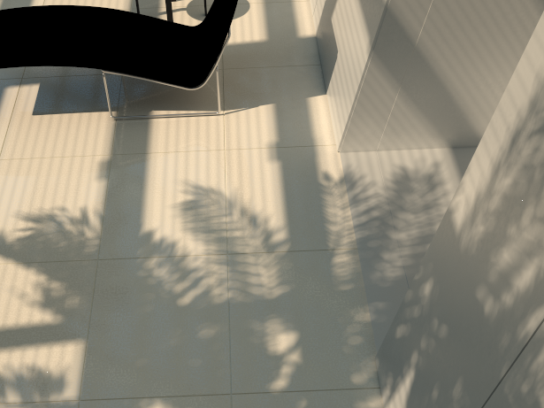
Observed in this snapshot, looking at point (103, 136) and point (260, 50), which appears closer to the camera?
point (103, 136)

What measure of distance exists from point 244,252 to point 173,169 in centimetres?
103

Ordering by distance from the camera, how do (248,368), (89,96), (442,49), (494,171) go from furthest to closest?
(89,96)
(442,49)
(248,368)
(494,171)

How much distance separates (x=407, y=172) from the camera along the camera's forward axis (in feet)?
18.4

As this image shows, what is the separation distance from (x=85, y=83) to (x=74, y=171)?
3.89 feet

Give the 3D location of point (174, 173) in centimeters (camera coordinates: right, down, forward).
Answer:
(-69, -21, 562)

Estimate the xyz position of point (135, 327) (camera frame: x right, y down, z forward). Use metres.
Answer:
(-0.79, 0.70, 4.43)

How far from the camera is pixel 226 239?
16.6 ft

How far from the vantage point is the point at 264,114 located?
244 inches

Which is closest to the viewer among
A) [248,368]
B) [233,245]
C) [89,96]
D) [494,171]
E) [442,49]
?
[494,171]

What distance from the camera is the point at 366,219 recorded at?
5.19m

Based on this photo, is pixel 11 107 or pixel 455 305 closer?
pixel 455 305

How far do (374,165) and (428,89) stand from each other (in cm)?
59

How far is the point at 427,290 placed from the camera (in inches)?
144

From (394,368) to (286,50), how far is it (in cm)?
371

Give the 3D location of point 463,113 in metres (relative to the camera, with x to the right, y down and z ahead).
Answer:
(1.31, -0.59, 5.66)

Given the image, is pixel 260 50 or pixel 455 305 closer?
pixel 455 305

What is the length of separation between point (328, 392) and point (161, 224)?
1.76 meters

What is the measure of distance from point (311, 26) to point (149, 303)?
140 inches

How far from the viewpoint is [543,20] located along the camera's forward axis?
3086 millimetres

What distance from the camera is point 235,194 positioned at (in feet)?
17.8

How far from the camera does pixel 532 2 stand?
5.23 m

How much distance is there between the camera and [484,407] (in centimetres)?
290
